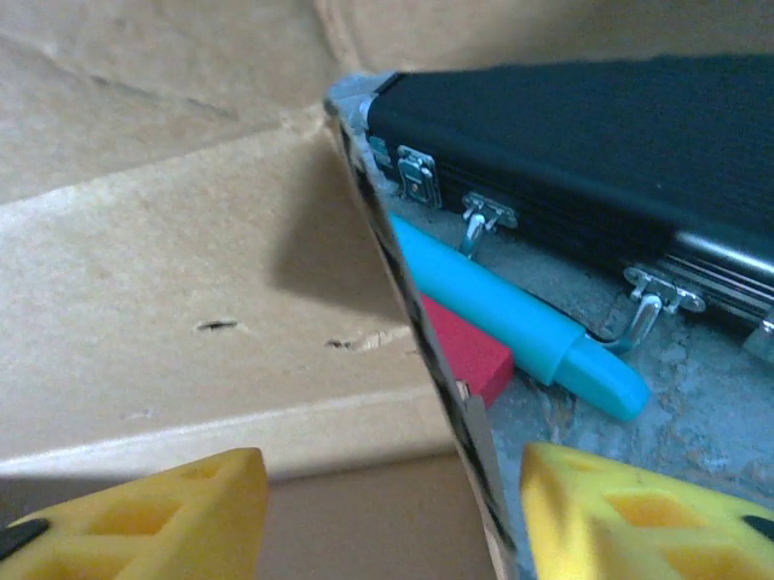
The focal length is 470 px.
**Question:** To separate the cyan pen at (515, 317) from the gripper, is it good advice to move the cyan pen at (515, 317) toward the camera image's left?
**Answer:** no

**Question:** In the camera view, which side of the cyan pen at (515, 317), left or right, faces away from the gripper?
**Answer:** right

